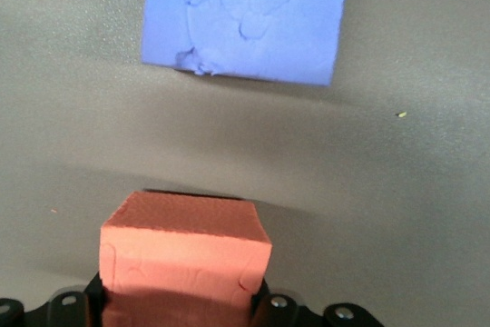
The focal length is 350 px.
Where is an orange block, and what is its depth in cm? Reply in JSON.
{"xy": [185, 259], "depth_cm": 12.1}
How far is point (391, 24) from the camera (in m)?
0.159
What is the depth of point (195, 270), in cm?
12.2
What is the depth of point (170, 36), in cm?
11.0
